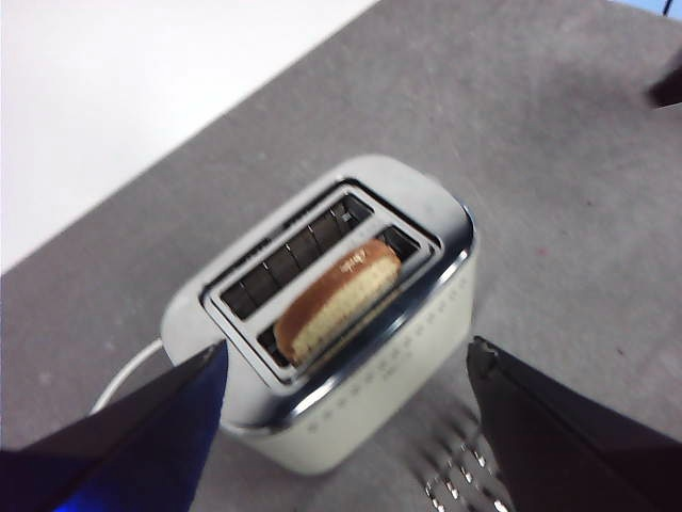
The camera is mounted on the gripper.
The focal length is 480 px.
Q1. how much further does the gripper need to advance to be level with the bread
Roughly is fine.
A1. ~17 centimetres

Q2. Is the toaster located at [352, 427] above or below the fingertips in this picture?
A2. below

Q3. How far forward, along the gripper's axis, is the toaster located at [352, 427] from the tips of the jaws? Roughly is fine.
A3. ~22 centimetres

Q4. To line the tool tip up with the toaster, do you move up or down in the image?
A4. down

